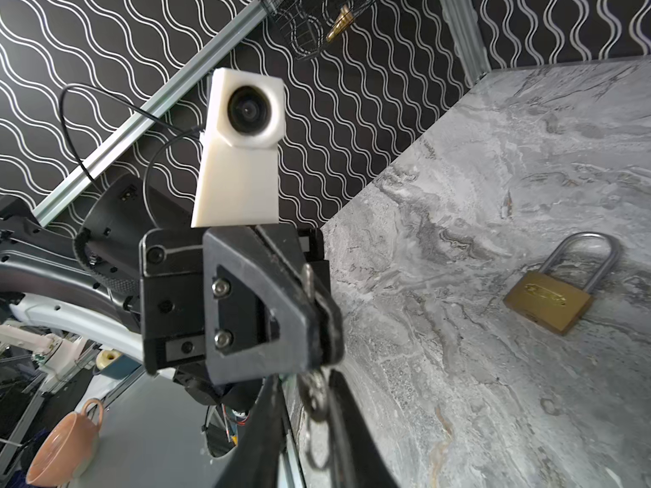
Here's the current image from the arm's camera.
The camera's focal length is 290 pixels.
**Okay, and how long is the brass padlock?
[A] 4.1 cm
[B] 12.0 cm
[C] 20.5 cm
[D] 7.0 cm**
[B] 12.0 cm

